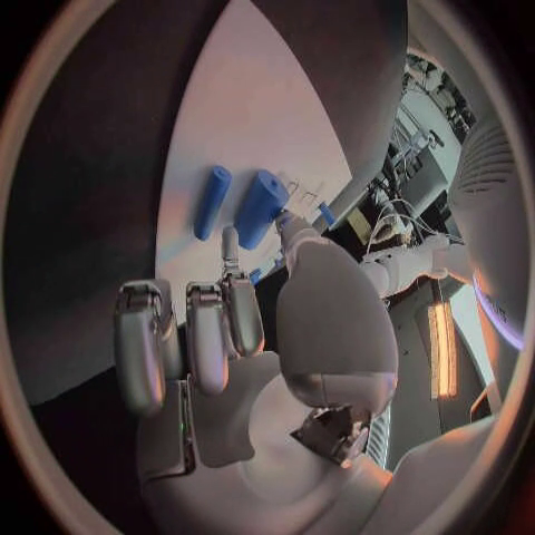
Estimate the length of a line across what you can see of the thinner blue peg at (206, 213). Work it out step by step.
Real size ≈ 5.0 cm
Edge pixels: (197, 239), (223, 169)
Size in the image = sqrt((223 - 197)^2 + (239 - 169)^2) = 75 px
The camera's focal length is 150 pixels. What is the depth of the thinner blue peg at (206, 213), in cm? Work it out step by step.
Distance = focal length * real size / size in the image = 150 * 5.0 / 75 = 10.0 cm
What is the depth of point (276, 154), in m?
0.119
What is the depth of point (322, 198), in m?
0.279
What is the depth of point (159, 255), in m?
0.116
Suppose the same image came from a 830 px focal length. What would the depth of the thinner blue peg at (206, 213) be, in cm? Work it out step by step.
Distance = focal length * real size / size in the image = 830 * 5.0 / 75 = 55.3 cm
